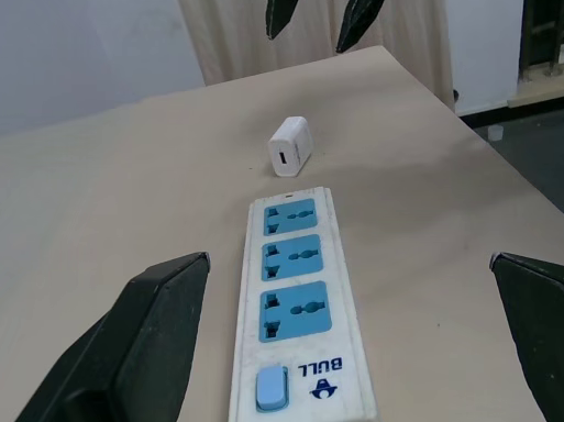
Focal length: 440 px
Input: open gripper how much for the blue rocker switch? [millimetres]
Output: 12mm
Input: Along the viewing direction, how far away is the white charger near <291, 143>? [millimetres]
Output: 352mm
